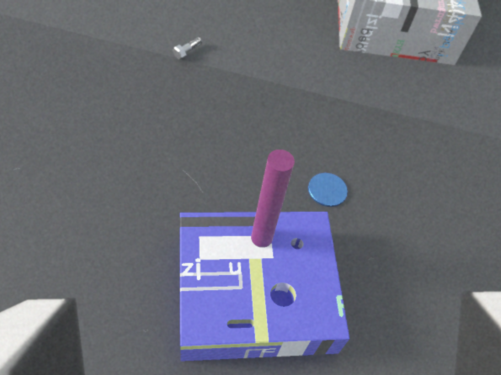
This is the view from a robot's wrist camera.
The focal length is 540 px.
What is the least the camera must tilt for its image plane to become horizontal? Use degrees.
35
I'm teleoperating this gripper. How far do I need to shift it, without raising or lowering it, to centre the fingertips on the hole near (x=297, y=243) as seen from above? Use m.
0.104
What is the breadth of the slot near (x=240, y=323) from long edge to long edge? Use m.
0.004
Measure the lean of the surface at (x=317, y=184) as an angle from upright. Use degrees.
90
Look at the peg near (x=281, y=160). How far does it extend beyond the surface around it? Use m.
0.063
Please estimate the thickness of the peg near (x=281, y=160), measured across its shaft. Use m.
0.011
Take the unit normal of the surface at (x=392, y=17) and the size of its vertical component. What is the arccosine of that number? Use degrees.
90
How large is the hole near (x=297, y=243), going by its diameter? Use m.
0.006
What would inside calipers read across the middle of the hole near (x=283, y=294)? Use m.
0.012
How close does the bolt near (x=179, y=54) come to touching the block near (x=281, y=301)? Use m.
0.129
